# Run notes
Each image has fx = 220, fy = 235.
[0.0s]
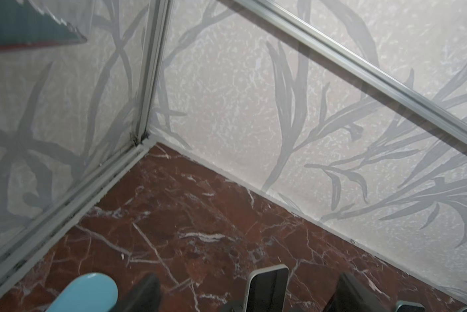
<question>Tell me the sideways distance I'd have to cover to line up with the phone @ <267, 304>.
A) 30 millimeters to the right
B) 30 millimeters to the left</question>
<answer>A</answer>
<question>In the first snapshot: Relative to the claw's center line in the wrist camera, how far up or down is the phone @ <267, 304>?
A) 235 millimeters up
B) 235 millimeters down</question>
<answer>B</answer>
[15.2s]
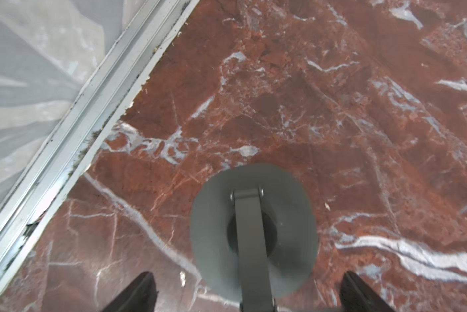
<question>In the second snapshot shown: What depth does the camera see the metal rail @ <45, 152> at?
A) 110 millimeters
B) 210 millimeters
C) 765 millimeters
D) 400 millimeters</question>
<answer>B</answer>
